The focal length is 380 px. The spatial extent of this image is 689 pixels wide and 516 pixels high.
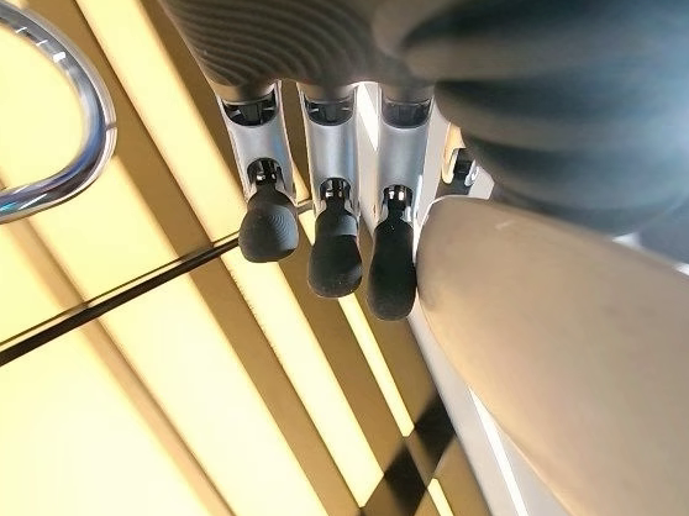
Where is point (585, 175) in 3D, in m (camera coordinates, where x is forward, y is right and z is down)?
(0.070, 0.043, -0.015)

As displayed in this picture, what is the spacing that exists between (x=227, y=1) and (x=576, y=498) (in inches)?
4.79

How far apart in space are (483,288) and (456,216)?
0.065 feet

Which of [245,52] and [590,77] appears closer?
[590,77]

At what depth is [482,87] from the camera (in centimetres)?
6.7

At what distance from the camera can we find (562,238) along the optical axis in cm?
7.3

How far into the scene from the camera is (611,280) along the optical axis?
0.065 meters

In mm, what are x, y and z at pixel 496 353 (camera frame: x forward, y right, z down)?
(90, 36, 23)

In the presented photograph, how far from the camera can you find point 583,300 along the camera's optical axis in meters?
0.070

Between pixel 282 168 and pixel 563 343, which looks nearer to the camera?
pixel 563 343

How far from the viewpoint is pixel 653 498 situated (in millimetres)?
63

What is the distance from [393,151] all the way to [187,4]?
0.233 ft

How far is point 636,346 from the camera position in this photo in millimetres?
63

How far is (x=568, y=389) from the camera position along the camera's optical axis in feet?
0.244

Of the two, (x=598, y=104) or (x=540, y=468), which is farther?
(x=540, y=468)

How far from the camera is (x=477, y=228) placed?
0.092m

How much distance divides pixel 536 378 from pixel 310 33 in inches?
3.36
